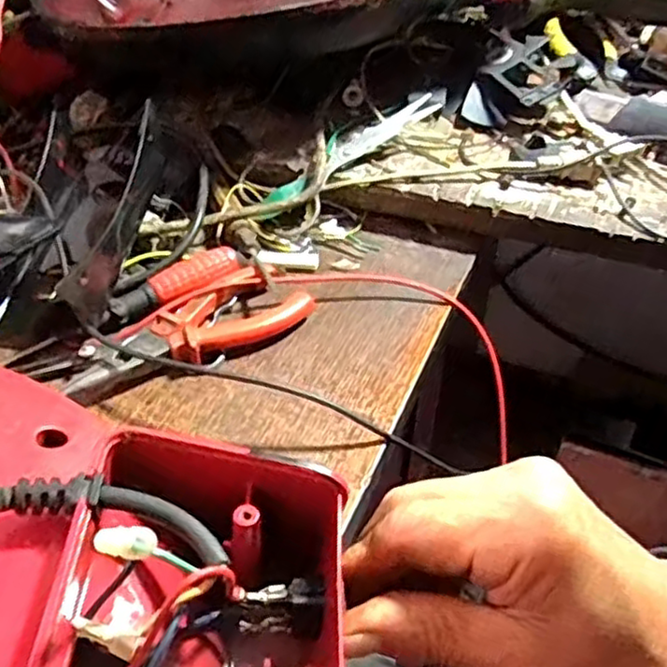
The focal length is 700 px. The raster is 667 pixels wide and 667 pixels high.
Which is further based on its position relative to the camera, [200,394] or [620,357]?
[620,357]

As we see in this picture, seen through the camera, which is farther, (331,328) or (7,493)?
(331,328)

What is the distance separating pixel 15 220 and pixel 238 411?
174 mm

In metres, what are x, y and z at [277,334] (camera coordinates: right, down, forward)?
(-0.032, 0.001, 0.402)

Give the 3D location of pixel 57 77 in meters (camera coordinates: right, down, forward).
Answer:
(-0.212, -0.197, 0.542)

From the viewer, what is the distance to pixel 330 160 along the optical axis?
0.482 metres

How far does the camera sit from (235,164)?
512mm

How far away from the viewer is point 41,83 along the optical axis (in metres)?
0.546

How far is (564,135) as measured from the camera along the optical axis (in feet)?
1.710

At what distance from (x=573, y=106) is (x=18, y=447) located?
0.448 m

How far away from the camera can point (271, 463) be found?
243 mm

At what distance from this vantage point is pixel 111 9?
0.642 metres

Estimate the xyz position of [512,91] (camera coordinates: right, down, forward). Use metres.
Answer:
(0.131, -0.177, 0.515)

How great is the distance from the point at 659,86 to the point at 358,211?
28.3 cm

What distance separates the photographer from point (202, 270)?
42.0 centimetres

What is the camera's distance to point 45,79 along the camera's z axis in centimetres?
54.4

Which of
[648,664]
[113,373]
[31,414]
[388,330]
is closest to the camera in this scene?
[648,664]

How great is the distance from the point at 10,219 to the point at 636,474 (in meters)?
1.006

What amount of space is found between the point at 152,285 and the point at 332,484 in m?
0.214

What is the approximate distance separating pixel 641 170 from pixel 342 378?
0.859ft

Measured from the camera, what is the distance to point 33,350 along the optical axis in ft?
1.277

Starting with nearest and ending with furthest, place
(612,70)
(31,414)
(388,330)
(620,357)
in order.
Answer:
(31,414), (388,330), (612,70), (620,357)

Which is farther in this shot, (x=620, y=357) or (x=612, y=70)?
(x=620, y=357)
